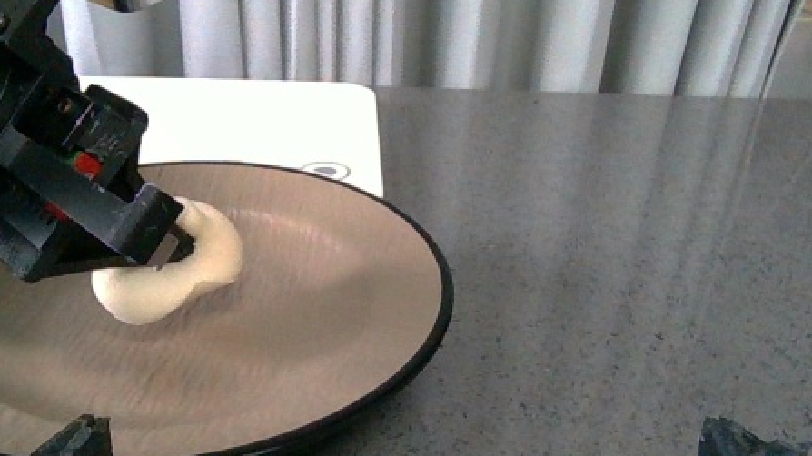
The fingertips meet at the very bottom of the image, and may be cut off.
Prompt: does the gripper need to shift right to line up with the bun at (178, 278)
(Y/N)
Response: N

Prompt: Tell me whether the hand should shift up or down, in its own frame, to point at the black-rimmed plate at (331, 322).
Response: down

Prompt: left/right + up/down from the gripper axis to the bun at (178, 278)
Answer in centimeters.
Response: left: 6.9 cm and down: 7.5 cm

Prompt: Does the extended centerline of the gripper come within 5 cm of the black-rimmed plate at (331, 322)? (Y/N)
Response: N

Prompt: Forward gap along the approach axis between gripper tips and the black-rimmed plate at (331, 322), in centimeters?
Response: 17.4 cm

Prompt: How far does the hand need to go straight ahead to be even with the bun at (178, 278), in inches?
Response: 6.8 in

